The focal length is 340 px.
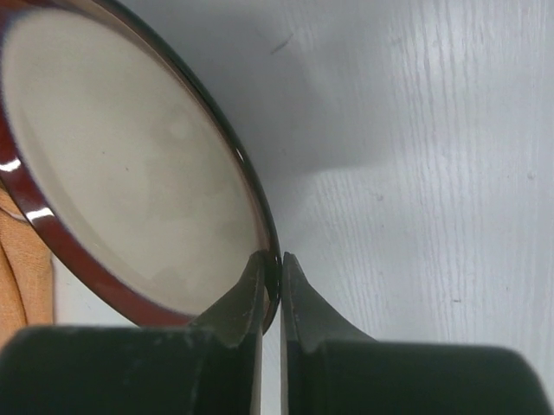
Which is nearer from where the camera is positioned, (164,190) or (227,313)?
(227,313)

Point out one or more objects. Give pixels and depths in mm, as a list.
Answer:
- plate (130, 164): 182 mm

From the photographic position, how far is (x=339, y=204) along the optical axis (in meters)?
0.188

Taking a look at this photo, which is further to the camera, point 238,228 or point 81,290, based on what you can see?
point 81,290

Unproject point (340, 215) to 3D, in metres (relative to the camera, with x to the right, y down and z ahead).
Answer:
(0.035, 0.002, 0.191)

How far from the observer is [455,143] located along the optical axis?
16.1cm

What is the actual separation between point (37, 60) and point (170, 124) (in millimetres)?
73

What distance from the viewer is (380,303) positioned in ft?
0.701

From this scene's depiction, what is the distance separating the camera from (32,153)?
0.664 feet

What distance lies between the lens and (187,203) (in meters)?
0.178

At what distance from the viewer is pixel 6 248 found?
26.6 cm

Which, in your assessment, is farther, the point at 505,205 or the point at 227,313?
the point at 505,205

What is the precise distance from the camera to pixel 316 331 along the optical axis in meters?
0.078

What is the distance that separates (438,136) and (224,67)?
4.35 inches

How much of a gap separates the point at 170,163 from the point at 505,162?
0.536 ft

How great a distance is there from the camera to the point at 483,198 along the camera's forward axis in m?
0.170

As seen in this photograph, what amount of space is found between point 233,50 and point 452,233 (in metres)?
0.149

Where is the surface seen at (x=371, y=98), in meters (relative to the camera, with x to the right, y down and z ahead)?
(0.045, -0.054, 0.160)
